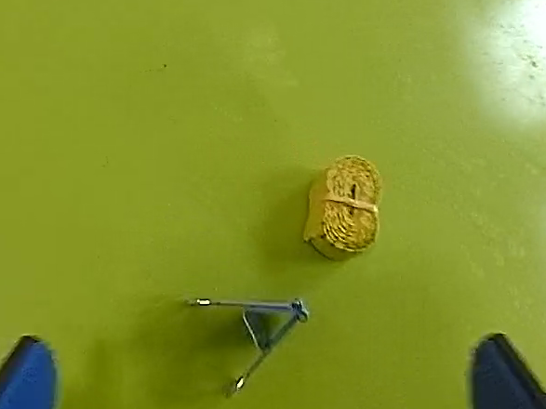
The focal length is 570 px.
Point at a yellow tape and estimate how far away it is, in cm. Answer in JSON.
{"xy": [342, 217], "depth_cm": 16.5}
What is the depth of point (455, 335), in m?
0.179
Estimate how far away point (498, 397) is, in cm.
9.4
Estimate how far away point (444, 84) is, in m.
0.208
